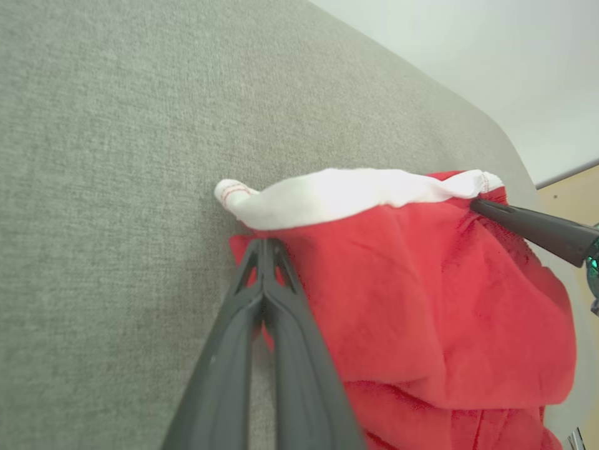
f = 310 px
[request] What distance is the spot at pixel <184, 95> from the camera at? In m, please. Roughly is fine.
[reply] It's about 0.13 m away.
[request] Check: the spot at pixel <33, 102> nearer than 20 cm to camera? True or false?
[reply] True
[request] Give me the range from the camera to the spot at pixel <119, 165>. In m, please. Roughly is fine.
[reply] 0.10 m.
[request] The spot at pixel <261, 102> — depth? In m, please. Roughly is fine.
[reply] The spot at pixel <261, 102> sits about 0.16 m away.
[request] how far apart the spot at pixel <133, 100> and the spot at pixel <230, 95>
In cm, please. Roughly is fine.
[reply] 5 cm or so.
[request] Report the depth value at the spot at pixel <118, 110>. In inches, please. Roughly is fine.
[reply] Estimated at 4 in.
